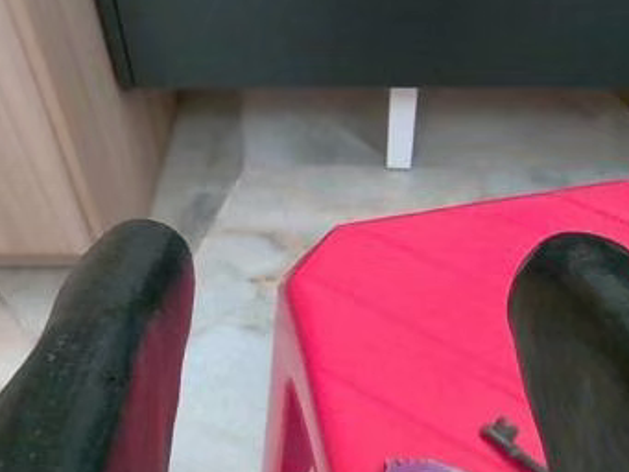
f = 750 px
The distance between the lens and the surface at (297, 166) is 115.7 centimetres.
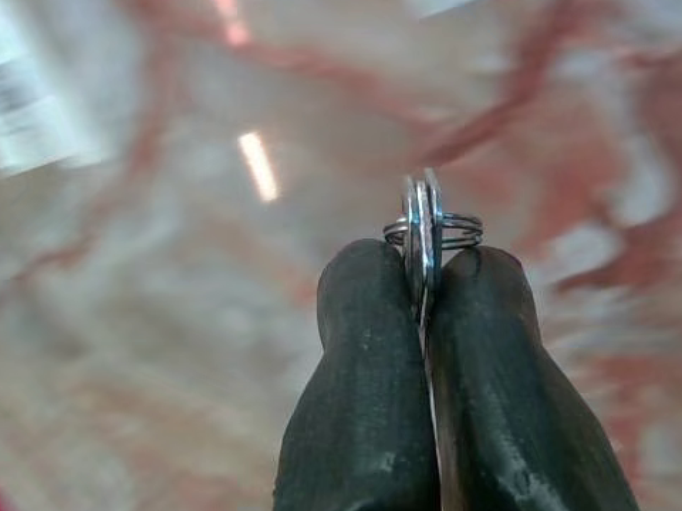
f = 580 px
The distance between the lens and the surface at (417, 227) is 8.9 centimetres.
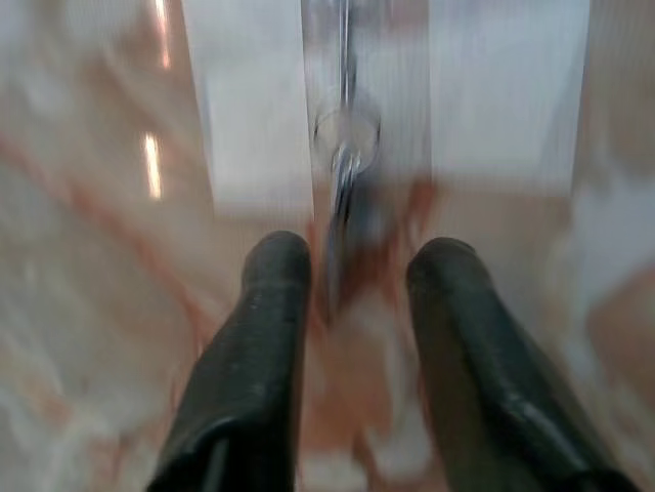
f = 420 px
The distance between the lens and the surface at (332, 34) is 10.4 centimetres.
